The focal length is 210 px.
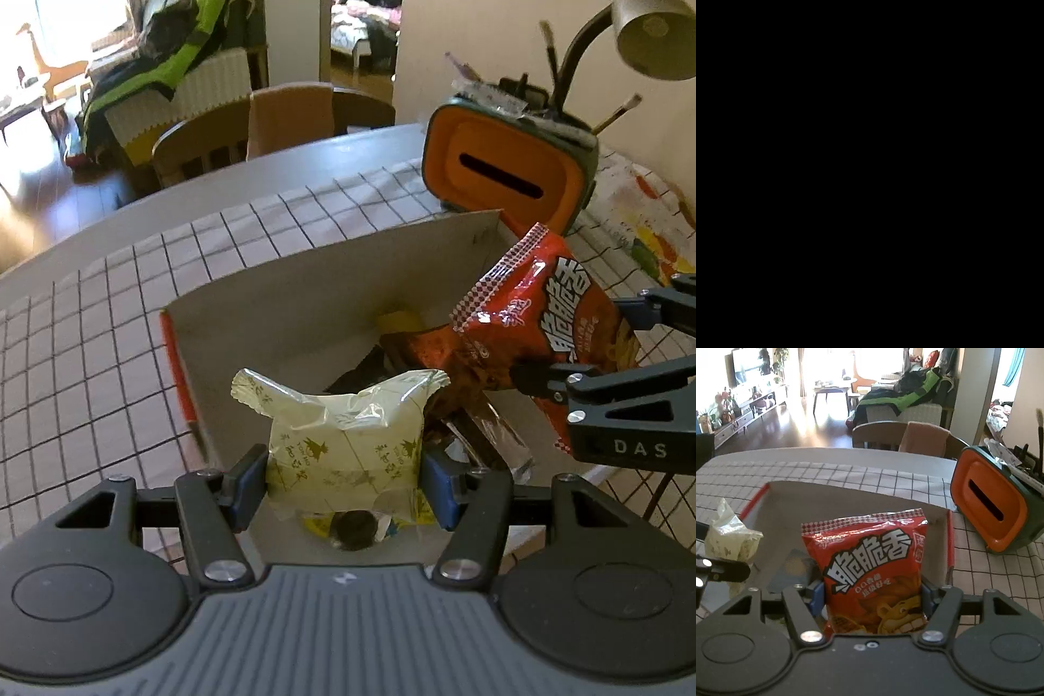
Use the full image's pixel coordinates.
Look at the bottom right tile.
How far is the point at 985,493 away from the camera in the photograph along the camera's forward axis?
0.299m

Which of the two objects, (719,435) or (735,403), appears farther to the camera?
(735,403)

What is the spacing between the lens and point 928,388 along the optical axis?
1482 millimetres

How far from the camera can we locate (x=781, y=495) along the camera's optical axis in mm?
299

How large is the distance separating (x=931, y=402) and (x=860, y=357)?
292.0 cm

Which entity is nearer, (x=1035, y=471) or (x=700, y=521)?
(x=1035, y=471)

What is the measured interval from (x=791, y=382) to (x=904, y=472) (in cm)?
441.0

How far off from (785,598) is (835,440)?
100.47 inches

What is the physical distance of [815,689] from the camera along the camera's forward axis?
35 mm

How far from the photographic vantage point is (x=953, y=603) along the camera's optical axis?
74mm

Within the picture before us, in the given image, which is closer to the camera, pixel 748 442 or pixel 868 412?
pixel 868 412

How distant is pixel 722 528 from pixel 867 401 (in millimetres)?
1761

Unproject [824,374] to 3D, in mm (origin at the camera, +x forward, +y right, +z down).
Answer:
(3372, -948, -3051)

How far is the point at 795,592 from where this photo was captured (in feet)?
0.276

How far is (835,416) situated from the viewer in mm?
2957

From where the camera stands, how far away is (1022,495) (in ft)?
0.725

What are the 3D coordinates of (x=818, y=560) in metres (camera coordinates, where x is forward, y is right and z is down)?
(0.124, -0.032, 0.024)
